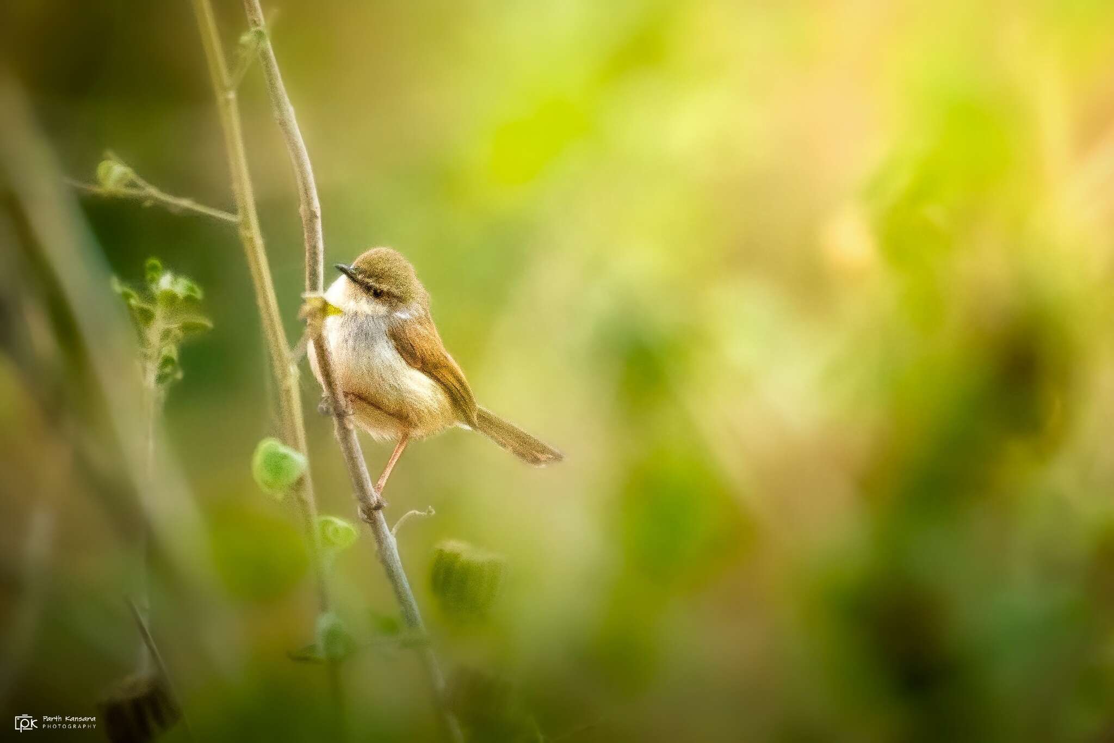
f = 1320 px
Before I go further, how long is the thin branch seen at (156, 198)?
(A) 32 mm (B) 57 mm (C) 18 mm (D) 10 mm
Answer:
(B) 57 mm
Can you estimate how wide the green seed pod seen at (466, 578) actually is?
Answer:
27 mm
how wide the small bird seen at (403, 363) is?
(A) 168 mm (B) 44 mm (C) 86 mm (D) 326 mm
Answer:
(B) 44 mm
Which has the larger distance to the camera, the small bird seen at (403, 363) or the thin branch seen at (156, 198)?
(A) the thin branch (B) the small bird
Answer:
(B) the small bird
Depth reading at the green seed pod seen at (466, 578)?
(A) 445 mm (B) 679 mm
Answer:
(A) 445 mm
